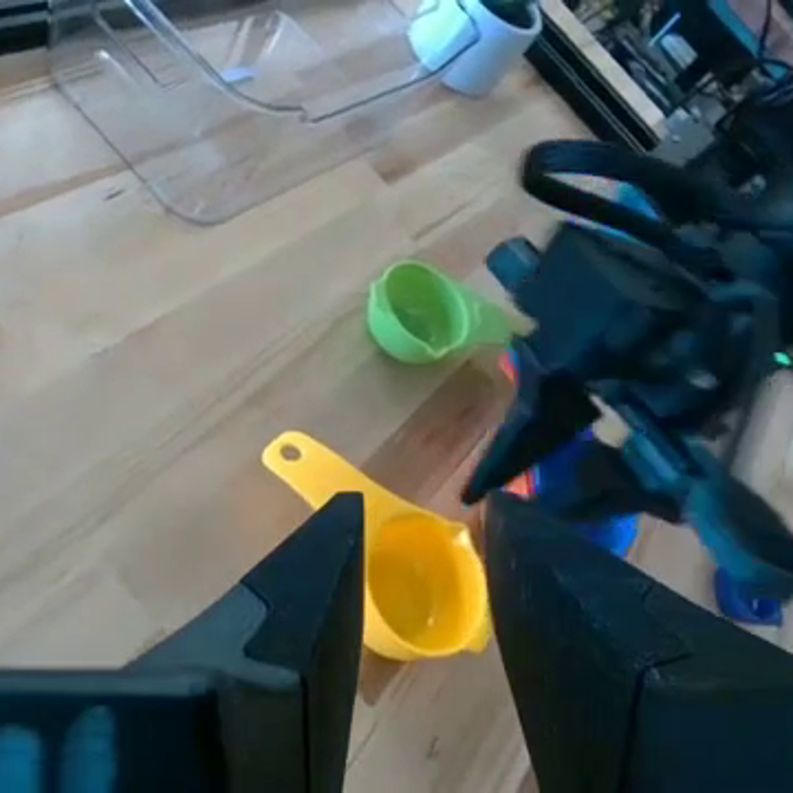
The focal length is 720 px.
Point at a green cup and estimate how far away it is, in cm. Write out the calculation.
Pixel: (430, 318)
Edges: (370, 287), (473, 347)
Span in pixels = √((473 - 370)² + (347 - 287)²) = 119 px
True span ≈ 7.7 cm
Depth = focal length · true span / span in pixels = 720 · 7.7 / 119 = 46.6 cm
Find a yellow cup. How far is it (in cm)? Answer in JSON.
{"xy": [424, 576], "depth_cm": 37.1}
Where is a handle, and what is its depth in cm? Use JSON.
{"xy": [311, 470], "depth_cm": 35.3}
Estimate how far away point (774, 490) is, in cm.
61.9
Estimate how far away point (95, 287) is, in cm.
37.5
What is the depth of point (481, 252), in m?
0.56
